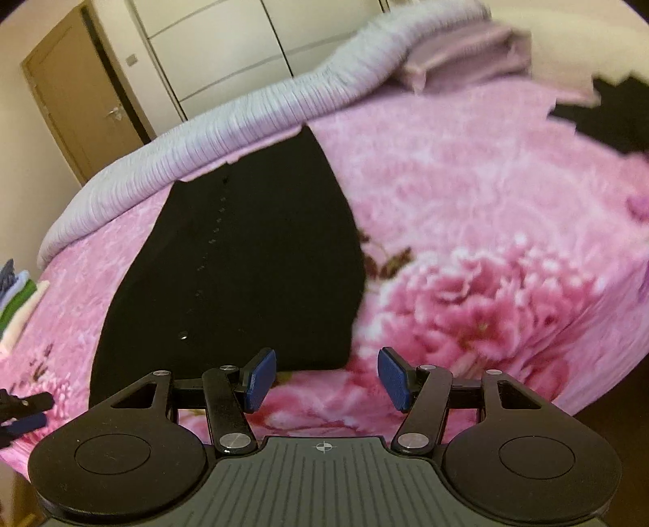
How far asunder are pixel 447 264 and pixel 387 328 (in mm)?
86

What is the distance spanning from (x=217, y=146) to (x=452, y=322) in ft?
2.824

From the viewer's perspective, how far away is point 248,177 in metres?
0.631

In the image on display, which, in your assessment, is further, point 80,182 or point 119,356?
point 80,182

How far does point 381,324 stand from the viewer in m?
0.242

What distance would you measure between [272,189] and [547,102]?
71.6cm

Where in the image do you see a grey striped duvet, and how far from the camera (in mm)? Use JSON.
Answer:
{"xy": [243, 130], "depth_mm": 815}

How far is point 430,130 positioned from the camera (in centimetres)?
54.2

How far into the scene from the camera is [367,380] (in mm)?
214

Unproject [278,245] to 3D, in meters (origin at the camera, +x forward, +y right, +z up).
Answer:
(0.371, -0.053, 0.036)

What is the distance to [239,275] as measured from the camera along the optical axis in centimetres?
35.1

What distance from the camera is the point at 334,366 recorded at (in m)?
0.224

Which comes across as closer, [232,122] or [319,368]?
[319,368]

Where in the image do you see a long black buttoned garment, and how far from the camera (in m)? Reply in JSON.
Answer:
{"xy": [243, 264], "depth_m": 0.366}

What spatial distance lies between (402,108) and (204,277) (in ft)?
2.195

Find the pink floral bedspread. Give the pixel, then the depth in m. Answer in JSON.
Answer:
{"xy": [487, 227], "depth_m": 0.277}

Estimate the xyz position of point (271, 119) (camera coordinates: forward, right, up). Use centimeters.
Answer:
(80.9, -15.0, 46.2)

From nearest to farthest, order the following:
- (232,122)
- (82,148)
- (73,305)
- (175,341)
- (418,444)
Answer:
(418,444) < (175,341) < (73,305) < (232,122) < (82,148)

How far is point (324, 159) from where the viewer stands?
21.77 inches

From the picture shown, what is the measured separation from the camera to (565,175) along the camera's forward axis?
296mm
